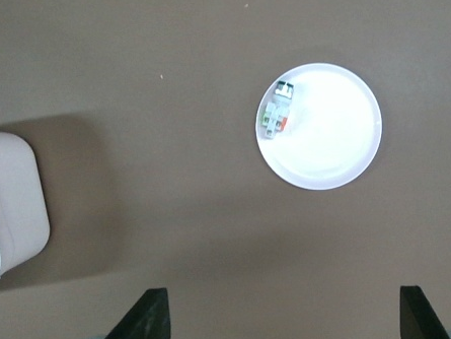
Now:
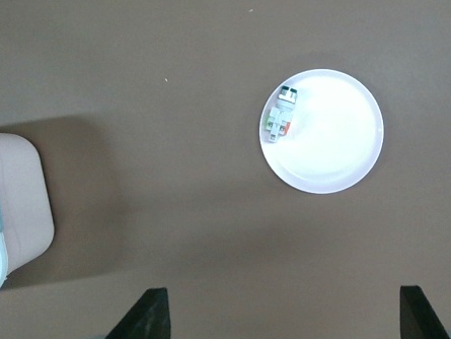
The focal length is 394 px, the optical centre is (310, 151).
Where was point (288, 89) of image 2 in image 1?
[284, 84]
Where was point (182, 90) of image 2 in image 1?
[178, 87]
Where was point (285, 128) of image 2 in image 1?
[281, 123]
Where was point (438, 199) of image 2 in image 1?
[438, 194]
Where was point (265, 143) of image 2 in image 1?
[261, 139]
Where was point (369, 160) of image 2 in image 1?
[367, 155]
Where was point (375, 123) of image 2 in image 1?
[373, 117]
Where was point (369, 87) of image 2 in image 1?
[367, 81]
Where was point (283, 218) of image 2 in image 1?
[281, 216]
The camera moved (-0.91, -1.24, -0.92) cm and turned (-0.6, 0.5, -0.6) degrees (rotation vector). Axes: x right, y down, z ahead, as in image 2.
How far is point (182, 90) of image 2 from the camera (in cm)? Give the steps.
Same point in image 1: (178, 87)
Lens distortion: small
Without the rotation = (178, 87) rotated by (0.6, -0.5, 0.6) degrees = (175, 81)
Disparity in y = 81 - 90 = -9 px, too small to triangulate
Depth by eye ≈ 60.3 cm
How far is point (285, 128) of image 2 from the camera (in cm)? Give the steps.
Same point in image 1: (281, 123)
Lens distortion: small
Without the rotation = (281, 123) rotated by (0.6, -0.5, 0.6) degrees = (278, 119)
Disparity in y = 119 - 128 = -9 px, too small to triangulate
Depth by eye ≈ 57.2 cm
